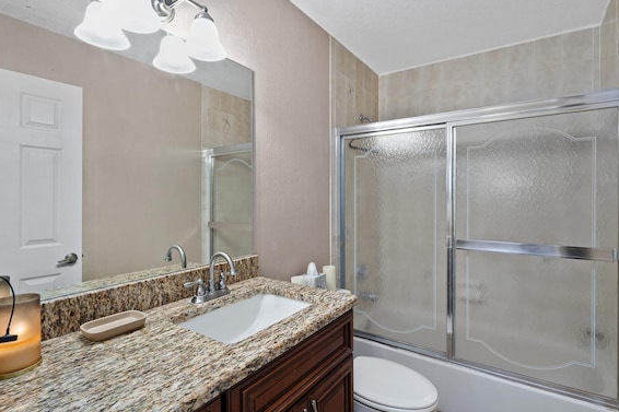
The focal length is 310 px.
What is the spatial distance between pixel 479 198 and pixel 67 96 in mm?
1961

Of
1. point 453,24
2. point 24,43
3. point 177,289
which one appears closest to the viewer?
point 24,43

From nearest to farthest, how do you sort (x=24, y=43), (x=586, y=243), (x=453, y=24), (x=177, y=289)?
(x=24, y=43), (x=177, y=289), (x=586, y=243), (x=453, y=24)

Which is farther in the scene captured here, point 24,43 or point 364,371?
point 364,371

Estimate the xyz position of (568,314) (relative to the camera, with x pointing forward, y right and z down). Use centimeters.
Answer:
(166, 142, 59)

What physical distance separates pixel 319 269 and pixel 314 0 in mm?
1618

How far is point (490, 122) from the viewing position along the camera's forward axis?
65.0 inches

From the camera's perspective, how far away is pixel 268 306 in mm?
1312

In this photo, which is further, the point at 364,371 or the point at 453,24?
the point at 453,24

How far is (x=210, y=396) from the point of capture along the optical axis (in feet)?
2.13

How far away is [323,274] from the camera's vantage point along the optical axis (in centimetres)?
177

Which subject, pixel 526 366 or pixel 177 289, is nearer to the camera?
pixel 177 289

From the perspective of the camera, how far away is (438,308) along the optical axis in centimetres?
200

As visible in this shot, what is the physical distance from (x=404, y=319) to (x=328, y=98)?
1594 mm

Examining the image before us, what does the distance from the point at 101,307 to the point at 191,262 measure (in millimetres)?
347

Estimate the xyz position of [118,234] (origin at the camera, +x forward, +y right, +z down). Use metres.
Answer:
(1.07, -0.65, 0.10)

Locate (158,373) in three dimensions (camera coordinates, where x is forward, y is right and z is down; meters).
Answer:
(0.70, -0.33, 0.37)

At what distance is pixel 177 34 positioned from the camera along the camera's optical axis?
1229 mm

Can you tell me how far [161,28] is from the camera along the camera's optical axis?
3.85ft

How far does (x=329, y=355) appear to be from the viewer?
111cm

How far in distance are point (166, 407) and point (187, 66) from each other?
1.19m

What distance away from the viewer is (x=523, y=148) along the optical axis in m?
1.65

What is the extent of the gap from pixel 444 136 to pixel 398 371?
4.38ft
